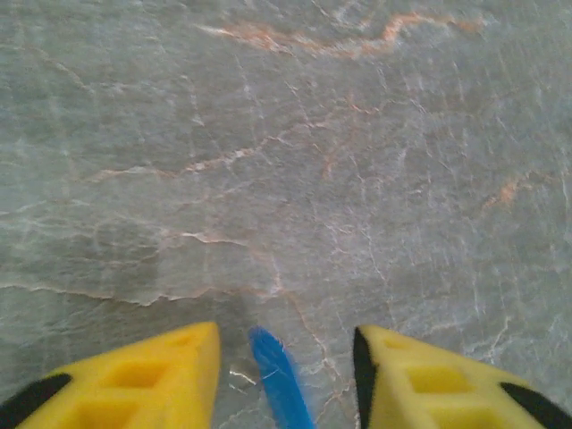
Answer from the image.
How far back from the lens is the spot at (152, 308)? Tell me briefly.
Roughly 11.4 cm from the viewpoint.
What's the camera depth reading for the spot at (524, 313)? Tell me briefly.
It's 19.7 cm away.
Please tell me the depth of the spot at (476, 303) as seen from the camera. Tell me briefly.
Looks like 18.1 cm.
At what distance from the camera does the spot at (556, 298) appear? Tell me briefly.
It's about 21.3 cm away.
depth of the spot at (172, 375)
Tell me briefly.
It's 6.9 cm away.
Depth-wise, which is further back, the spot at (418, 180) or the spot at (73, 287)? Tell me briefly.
The spot at (418, 180) sits farther back.
